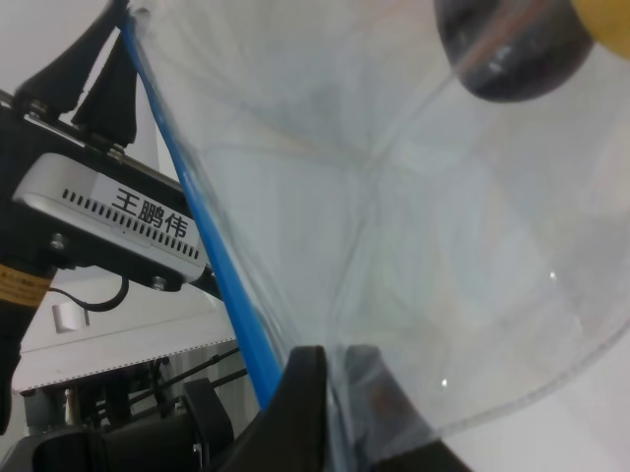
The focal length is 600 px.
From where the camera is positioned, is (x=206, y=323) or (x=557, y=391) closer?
(x=557, y=391)

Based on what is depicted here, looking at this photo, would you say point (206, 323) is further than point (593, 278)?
Yes

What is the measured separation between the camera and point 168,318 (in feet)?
5.094

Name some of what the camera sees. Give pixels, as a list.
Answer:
- strip [213,257]

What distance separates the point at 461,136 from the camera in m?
0.267

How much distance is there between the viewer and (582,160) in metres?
0.222

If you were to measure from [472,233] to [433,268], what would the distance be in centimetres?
3.0

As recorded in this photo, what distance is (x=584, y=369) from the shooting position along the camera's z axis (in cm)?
22.5

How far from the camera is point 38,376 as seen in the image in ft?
4.898

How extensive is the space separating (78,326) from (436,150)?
4.583 feet

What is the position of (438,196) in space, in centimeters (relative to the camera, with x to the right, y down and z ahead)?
(5.7, -1.9, 28.3)

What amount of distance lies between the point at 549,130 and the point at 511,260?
0.057 m

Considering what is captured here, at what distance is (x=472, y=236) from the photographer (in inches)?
10.63

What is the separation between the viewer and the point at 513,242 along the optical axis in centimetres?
25.3

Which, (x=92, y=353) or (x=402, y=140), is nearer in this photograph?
(x=402, y=140)

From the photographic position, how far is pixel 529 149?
239 mm

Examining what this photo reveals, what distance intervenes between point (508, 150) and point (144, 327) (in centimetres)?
142.1

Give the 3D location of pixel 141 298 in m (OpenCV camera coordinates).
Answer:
(-0.444, 0.155, 1.518)
